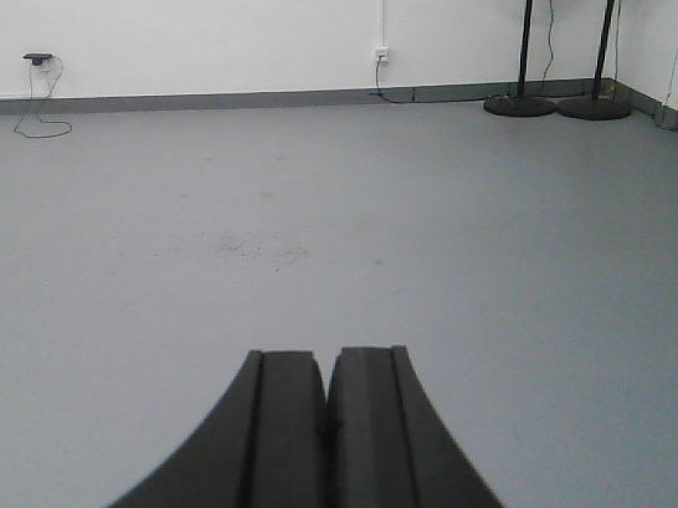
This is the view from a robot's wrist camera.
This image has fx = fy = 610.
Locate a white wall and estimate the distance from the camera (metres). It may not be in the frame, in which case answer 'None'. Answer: column 216, row 27, 3.54 metres
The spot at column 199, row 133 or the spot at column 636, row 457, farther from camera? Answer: The spot at column 199, row 133.
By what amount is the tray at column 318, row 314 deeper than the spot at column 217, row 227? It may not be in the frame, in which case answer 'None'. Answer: None
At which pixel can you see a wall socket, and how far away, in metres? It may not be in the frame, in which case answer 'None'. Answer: column 383, row 55, 3.59 metres
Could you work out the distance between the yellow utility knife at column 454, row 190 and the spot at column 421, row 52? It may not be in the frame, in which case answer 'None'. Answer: None
